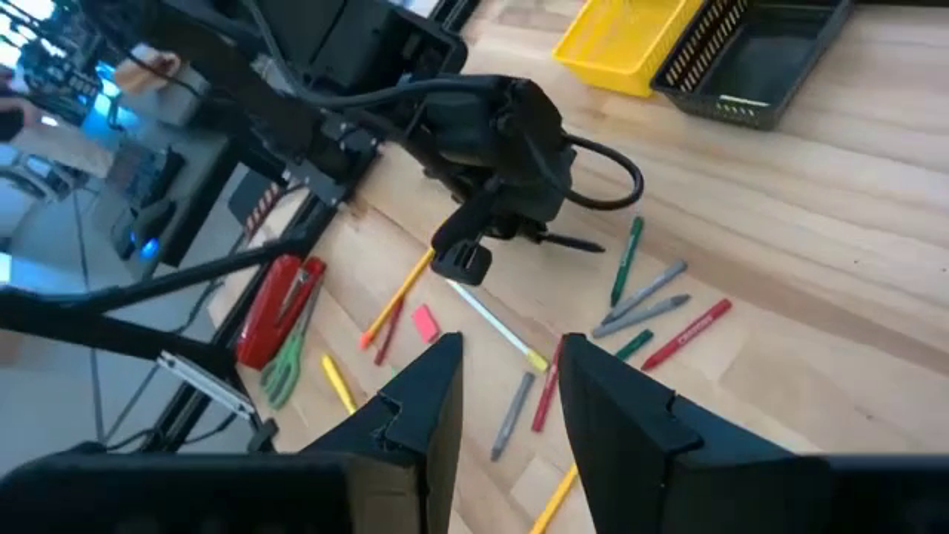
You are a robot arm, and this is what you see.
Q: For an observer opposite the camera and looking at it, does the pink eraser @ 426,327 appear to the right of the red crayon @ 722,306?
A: yes
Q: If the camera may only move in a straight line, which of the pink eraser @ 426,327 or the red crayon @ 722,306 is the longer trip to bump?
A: the pink eraser
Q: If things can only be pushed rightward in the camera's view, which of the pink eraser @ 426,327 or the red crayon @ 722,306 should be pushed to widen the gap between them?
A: the red crayon
